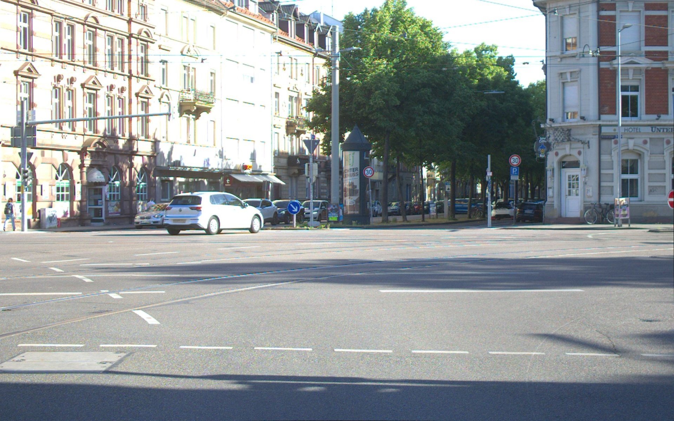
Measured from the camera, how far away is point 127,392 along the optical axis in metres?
8.57

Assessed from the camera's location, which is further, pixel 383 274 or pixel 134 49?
pixel 134 49

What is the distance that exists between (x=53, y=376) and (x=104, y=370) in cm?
46

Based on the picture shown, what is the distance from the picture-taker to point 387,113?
222ft

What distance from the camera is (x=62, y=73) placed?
6448 centimetres

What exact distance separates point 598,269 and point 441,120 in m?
47.2

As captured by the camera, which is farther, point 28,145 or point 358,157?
point 358,157

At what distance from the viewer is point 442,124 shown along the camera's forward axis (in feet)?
227

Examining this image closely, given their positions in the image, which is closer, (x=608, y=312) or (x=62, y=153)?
(x=608, y=312)

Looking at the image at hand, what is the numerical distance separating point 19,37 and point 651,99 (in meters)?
31.2

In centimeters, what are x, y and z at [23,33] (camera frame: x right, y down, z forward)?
(-1566, -863, 6047)

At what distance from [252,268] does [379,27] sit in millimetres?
48634

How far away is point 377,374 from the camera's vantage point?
31.6ft

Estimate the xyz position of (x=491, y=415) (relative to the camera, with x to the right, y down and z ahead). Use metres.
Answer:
(1.05, 1.39, 8.05)

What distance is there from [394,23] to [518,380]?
5990cm

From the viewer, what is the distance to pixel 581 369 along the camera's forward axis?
33.0 feet

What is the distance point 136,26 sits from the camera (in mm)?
73151

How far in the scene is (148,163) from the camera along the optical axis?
7384 cm

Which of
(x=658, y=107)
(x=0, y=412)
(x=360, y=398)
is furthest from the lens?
(x=658, y=107)

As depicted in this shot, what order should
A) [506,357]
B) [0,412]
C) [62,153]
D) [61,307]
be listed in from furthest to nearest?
[62,153] > [61,307] > [506,357] > [0,412]

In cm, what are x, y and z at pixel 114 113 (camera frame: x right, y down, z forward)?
(-1287, -541, 7022)

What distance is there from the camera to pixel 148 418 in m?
7.82

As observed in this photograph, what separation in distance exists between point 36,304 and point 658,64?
154ft
